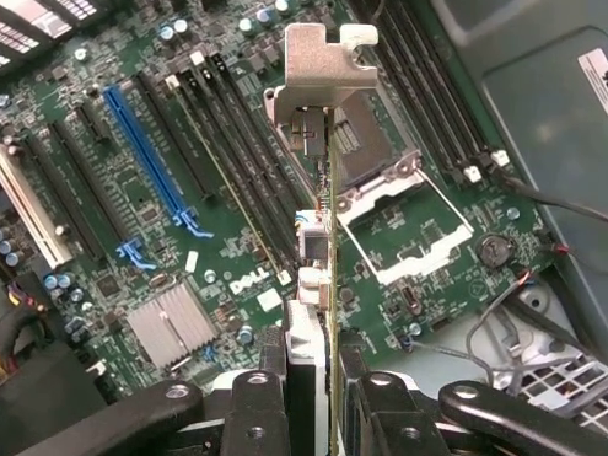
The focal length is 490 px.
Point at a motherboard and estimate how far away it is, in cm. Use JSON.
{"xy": [143, 167], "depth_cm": 31.3}
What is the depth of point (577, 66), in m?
0.222
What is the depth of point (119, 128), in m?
0.312
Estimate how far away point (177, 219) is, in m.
0.303
